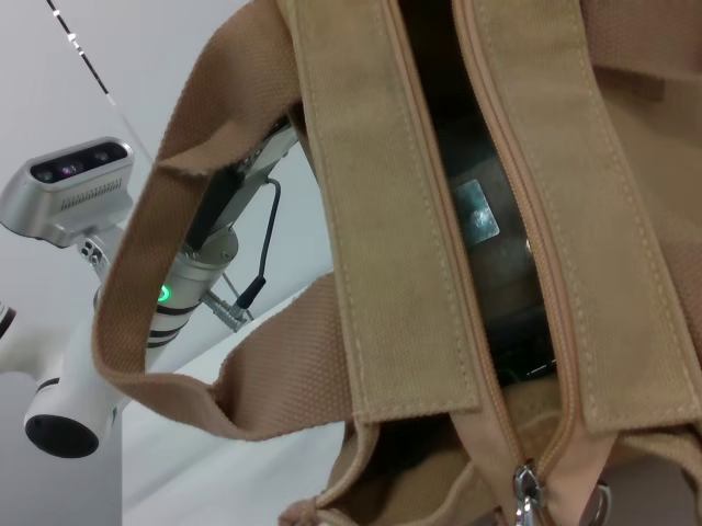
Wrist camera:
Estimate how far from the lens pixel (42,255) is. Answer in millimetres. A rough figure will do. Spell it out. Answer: Eight hundred twenty-six millimetres.
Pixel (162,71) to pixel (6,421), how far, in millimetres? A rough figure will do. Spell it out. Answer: Four hundred seventy-two millimetres.
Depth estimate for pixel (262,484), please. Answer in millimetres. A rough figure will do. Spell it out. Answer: Six hundred twenty-two millimetres.
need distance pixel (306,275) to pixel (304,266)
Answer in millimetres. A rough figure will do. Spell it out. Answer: Thirteen millimetres.
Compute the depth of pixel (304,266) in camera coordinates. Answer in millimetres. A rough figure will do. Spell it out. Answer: Nine hundred twenty-six millimetres.
